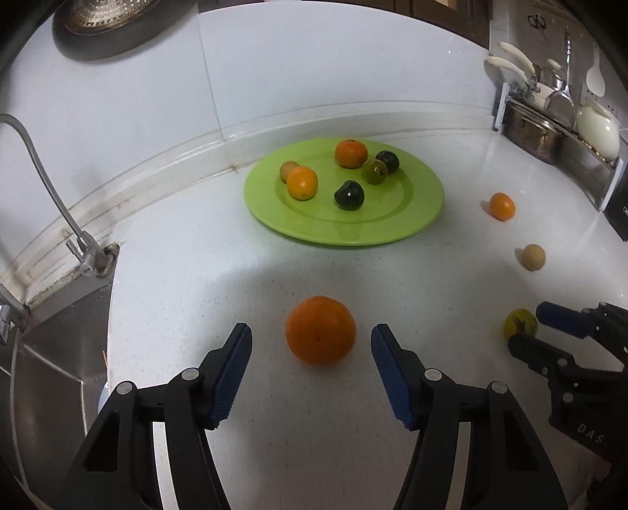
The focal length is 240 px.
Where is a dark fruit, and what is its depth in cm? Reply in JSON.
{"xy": [349, 195], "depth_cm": 21.3}
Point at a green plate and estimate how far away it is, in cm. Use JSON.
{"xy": [397, 208], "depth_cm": 22.4}
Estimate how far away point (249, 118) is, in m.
0.287
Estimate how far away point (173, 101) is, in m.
0.219
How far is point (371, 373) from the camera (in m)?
0.136
